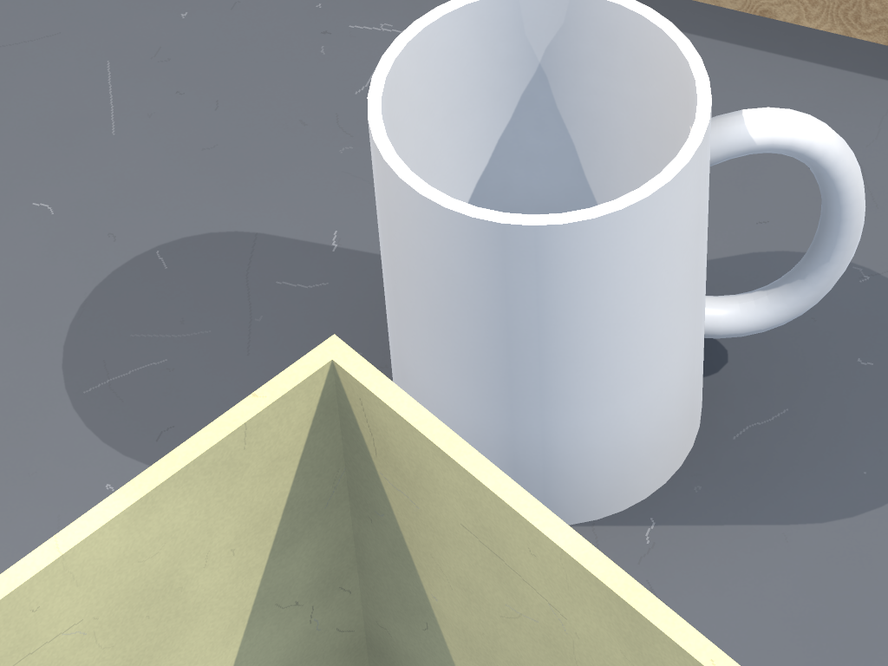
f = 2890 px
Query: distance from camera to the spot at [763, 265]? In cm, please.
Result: about 71.9 centimetres
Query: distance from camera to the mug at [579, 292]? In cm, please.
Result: about 60.8 centimetres
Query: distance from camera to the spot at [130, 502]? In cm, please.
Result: about 52.9 centimetres
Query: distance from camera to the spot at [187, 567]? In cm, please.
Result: about 55.4 centimetres
